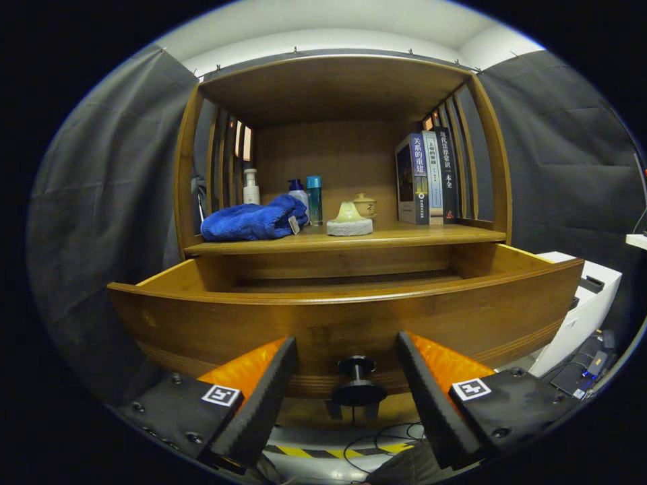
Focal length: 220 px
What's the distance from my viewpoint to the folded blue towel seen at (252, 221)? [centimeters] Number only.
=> 34.9
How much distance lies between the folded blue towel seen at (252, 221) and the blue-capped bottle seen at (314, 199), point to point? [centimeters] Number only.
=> 26.1
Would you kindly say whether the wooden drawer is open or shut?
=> It is open
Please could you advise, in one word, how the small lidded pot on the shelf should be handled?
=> Gently
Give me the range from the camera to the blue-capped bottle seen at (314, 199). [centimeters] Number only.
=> 57.7
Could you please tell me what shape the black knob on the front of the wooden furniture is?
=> Round
